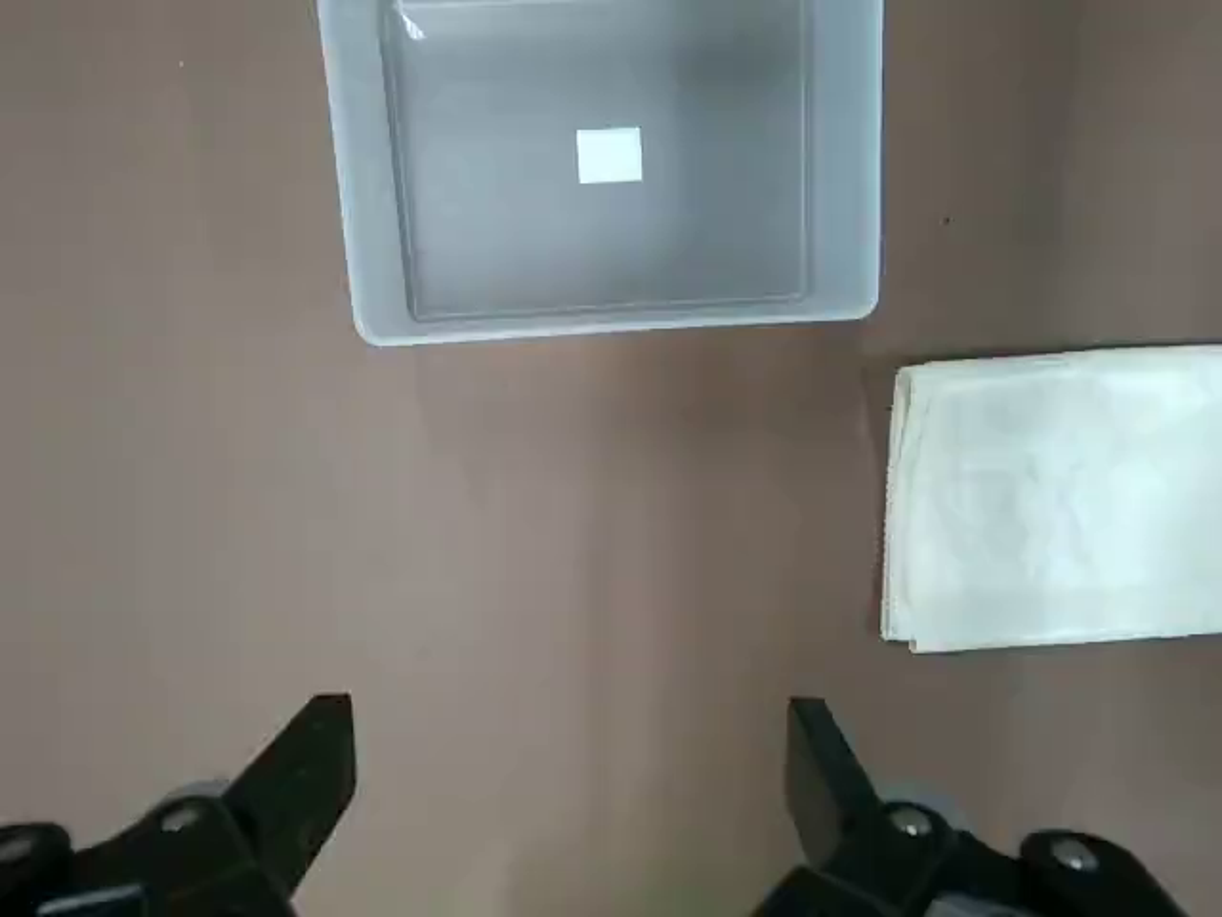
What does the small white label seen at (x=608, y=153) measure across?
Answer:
4.5 cm
